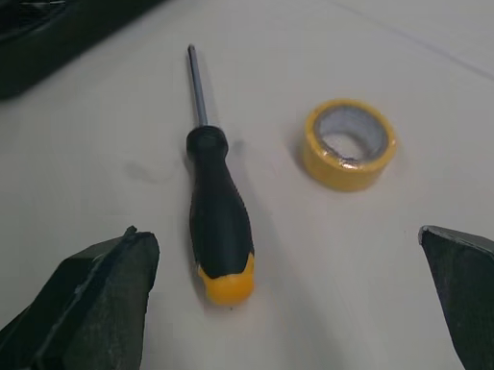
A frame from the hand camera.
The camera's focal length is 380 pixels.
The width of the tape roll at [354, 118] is 4.5 centimetres.
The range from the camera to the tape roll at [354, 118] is 19.8 centimetres.
